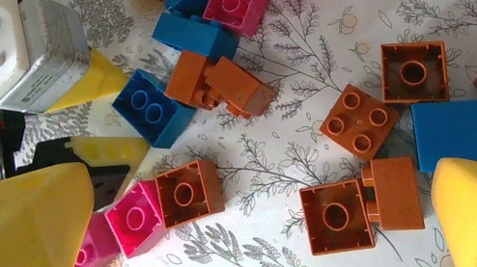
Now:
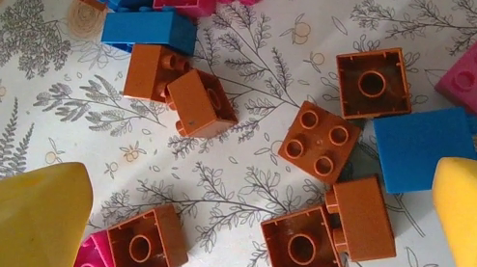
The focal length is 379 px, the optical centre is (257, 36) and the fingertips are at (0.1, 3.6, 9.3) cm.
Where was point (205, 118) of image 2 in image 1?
[250, 98]
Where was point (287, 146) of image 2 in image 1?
[328, 123]
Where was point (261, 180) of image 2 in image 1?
[300, 155]
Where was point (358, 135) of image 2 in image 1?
[396, 120]
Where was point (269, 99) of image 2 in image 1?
[314, 82]
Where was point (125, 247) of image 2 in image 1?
[170, 192]
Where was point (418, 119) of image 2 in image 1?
[455, 107]
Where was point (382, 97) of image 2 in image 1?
[422, 86]
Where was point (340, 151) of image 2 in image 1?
[378, 132]
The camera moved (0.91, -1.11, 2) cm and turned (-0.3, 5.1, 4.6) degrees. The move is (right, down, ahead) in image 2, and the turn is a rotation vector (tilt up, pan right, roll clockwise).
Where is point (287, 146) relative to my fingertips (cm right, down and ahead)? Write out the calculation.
In image 1: (328, 123)
Lens distortion: small
Corrected for the turn = (328, 123) rotated by (0.3, -5.1, -4.6) degrees = (300, 115)
Disparity in y = 115 - 146 = -31 px
Pixels from centre = 115 - 36 = 79 px
Depth = (focal length · move down - pixels from centre · move ahead) / disparity = (379 · (-1.11) - 79 · 2) / (-31) = (-420.69 - 158) / (-31) = -578.69 / (-31) = 18.7 cm
Right of the camera = (x - centre x) · depth / focal length = (287 - 257) · 18.7 / 379 = 1.5 cm
Down from the camera = (y - centre y) · depth / focal length = (146 - 36) · 18.7 / 379 = 5.4 cm
From the fingertips = (right, down, depth) - fingertips = (1.5, 5.4, 18.7) - (0.1, 3.6, 9.3) = (1.4, 1.8, 9.4) cm
Between the fingers? no
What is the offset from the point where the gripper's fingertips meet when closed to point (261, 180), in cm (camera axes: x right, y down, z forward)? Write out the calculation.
In image 1: (300, 155)
Lens distortion: small
Corrected for the turn = (300, 155) rotated by (0.3, -5.1, -4.6) degrees = (275, 150)
Disparity in y = 150 - 180 = -30 px
Pixels from centre = 150 - 36 = 114 px
Depth = (focal length · move down - pixels from centre · move ahead) / disparity = (379 · (-1.11) - 114 · 2) / (-30) = (-420.69 - 228) / (-30) = -648.69 / (-30) = 21.6 cm
Right of the camera = (x - centre x) · depth / focal length = (261 - 257) · 21.6 / 379 = 0.2 cm
Down from the camera = (y - centre y) · depth / focal length = (180 - 36) · 21.6 / 379 = 8.2 cm
From the fingertips = (right, down, depth) - fingertips = (0.2, 8.2, 21.6) - (0.1, 3.6, 9.3) = (0.1, 4.6, 12.3) cm
Between the fingers? no
